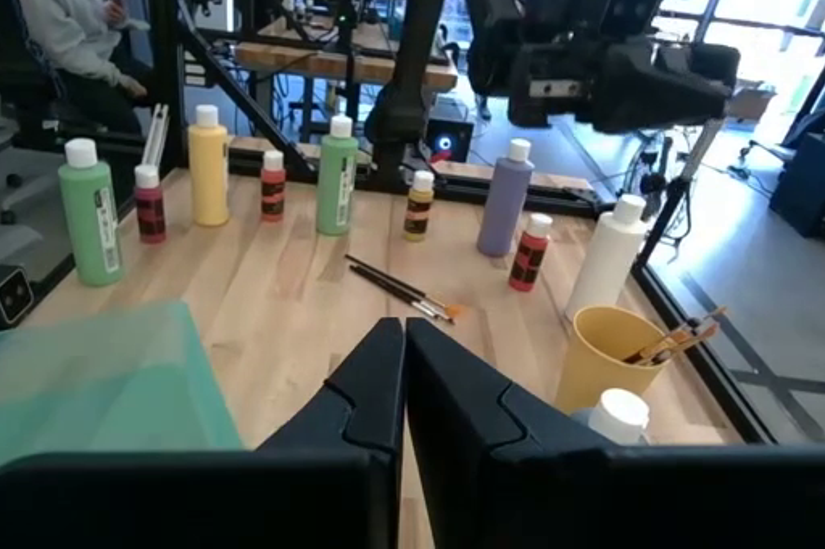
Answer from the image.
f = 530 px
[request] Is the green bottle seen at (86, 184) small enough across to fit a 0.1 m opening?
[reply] yes
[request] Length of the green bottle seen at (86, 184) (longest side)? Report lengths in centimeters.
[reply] That's around 16.3 cm.
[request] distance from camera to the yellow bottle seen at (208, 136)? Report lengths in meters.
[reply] It's roughly 0.665 m from the lens.
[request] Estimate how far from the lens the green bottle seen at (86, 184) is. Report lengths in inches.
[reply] Close to 21.1 in.
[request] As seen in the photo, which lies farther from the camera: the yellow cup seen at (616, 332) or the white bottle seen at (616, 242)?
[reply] Probably the white bottle.
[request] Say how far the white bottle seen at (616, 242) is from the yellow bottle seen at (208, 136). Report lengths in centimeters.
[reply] Roughly 49.9 cm in a straight line.
